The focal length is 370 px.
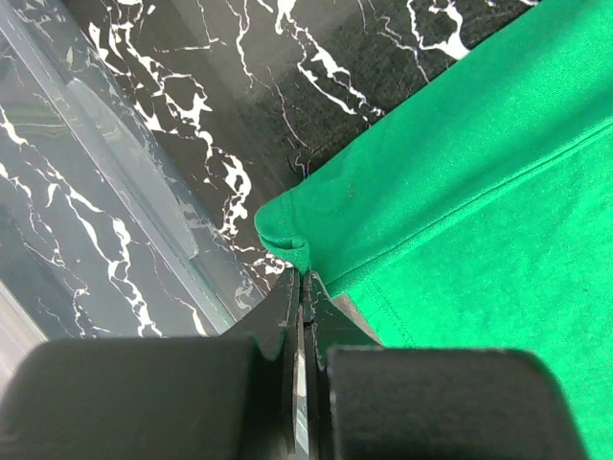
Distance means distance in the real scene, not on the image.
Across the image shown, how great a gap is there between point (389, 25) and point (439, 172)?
0.279ft

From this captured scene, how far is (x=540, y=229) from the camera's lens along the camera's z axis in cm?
21.9

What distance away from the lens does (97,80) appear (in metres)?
0.247

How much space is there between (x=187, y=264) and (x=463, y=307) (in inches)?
7.69

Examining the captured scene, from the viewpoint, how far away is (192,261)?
27.4 cm

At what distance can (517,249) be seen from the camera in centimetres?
22.5

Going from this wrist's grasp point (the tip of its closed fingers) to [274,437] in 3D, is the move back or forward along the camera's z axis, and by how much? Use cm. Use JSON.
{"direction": "back", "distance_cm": 9.0}

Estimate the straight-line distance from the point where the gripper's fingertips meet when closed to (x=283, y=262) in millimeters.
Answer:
112

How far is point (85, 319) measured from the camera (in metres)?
0.317

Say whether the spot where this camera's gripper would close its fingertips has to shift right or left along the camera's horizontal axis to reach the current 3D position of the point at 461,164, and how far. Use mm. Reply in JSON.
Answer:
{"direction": "right", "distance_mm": 85}

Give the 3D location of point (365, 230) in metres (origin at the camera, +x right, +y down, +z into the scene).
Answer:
(0.031, -0.002, 0.204)

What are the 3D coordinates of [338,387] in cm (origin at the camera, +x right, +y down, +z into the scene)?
(0.3, 1.4, 3.4)

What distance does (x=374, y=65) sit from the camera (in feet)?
0.689

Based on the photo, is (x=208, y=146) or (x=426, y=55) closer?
(x=426, y=55)

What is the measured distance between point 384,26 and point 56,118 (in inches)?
9.20

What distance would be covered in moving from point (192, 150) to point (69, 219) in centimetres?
12.5

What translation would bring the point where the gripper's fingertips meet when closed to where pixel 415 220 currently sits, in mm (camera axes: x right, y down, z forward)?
(61, -26, 55)

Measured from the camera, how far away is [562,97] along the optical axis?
191 mm

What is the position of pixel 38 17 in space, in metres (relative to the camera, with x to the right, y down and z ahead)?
(-0.176, -0.141, 0.243)

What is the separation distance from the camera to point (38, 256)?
30.8 centimetres

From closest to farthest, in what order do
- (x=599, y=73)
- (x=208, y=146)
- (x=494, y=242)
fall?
(x=599, y=73) → (x=494, y=242) → (x=208, y=146)

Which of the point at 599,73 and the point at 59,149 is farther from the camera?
the point at 59,149

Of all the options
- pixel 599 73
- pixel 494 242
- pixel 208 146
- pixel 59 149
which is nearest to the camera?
pixel 599 73

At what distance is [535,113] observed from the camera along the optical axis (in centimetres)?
19.4

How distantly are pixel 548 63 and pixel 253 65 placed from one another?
160 mm

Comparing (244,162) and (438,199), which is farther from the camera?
(244,162)

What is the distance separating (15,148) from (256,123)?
19.6cm
